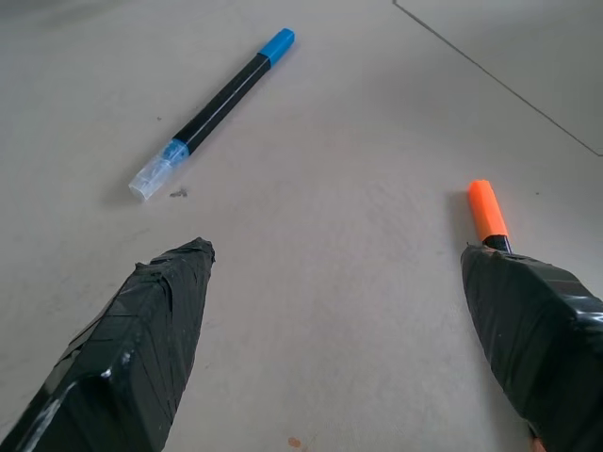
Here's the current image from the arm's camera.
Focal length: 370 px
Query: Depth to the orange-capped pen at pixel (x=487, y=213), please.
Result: 172 mm.
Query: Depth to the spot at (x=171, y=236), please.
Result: 163 mm.
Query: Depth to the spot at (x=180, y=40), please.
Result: 226 mm.
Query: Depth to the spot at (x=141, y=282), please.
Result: 71 mm.
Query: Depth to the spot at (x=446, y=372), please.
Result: 141 mm.
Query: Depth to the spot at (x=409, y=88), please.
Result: 217 mm.
